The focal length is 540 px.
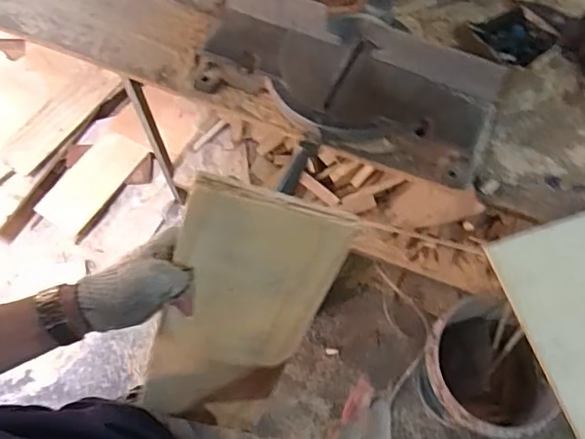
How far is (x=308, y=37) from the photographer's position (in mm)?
824

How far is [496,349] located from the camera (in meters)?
1.21

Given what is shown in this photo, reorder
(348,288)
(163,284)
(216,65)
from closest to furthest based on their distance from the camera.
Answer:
1. (163,284)
2. (216,65)
3. (348,288)

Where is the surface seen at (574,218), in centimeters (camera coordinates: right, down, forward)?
(38.9, -0.1, 73.1)

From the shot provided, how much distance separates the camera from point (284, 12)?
2.737ft

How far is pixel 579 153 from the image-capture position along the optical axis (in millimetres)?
792

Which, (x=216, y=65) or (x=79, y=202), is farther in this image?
(x=79, y=202)

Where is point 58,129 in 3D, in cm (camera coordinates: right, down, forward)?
(-67.0, -25.8, 158.8)

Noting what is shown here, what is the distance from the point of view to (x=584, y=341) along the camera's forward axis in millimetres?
664

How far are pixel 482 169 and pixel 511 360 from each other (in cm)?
59.1

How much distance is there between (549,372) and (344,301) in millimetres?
824

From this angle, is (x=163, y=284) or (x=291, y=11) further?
(x=291, y=11)

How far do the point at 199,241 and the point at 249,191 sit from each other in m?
0.07

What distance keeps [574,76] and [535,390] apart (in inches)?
26.63

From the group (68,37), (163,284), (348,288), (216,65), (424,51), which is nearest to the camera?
(163,284)

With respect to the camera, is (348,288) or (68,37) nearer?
(68,37)

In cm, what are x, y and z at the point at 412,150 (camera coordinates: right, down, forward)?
(17.7, -10.1, 79.3)

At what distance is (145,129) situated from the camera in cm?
156.3

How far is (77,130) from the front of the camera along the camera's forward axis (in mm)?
1593

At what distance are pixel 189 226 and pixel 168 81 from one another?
0.50 metres

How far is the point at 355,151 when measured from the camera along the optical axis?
0.82 m

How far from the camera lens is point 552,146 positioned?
0.80m

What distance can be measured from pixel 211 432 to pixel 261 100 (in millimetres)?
883
